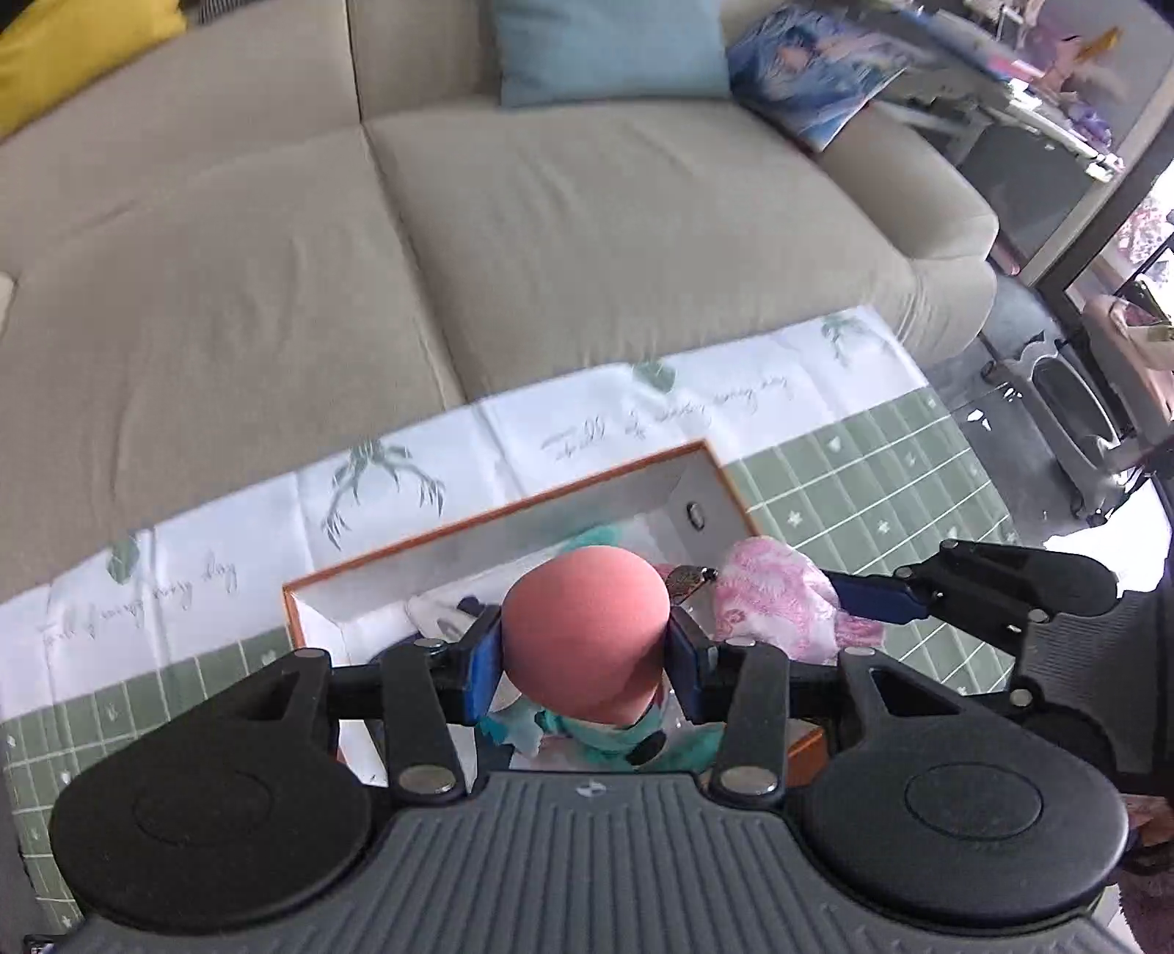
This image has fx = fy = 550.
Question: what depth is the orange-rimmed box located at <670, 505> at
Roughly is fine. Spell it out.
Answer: seventeen inches

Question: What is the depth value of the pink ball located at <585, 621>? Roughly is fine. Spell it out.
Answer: four inches

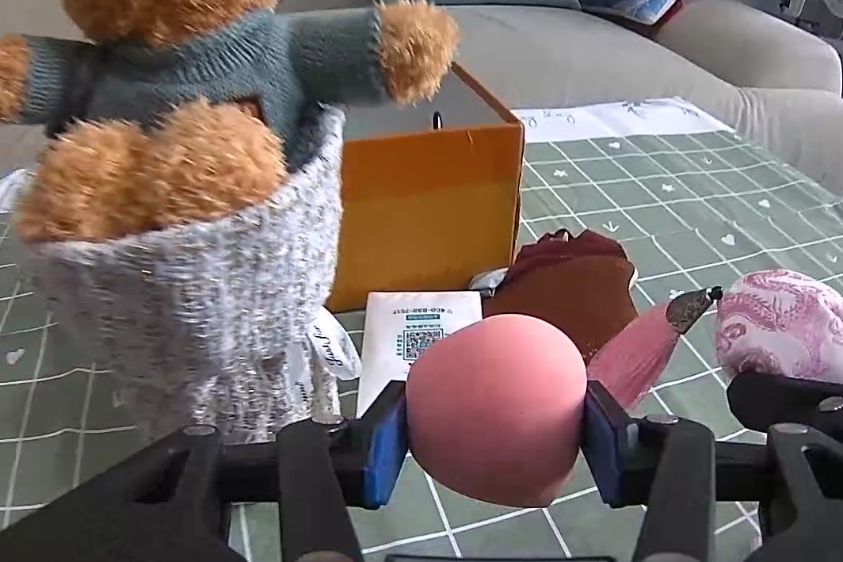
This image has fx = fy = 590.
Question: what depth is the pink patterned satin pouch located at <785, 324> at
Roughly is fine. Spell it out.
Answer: seven inches

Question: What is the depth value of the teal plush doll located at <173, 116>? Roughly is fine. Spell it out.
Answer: six inches

